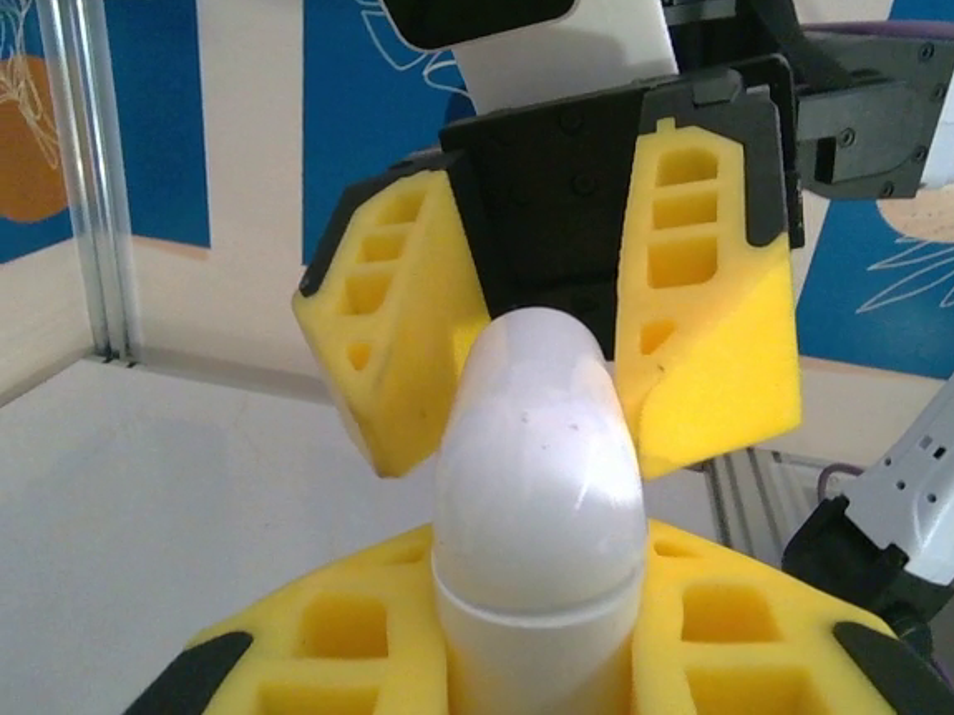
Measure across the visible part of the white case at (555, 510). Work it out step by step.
Real span ~ 2.0 cm
Opposite edges: (437, 510), (644, 510)
Span in pixels = 644 - 437 = 207 px
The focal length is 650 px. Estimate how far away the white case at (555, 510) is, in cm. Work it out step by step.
Distance = focal length * real span / span in pixels = 650 * 2.0 / 207 = 6.3 cm
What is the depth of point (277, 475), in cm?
60.2
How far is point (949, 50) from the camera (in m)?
0.225
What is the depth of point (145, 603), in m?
0.461
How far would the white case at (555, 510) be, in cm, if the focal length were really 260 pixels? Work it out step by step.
Distance = focal length * real span / span in pixels = 260 * 2.0 / 207 = 2.5 cm
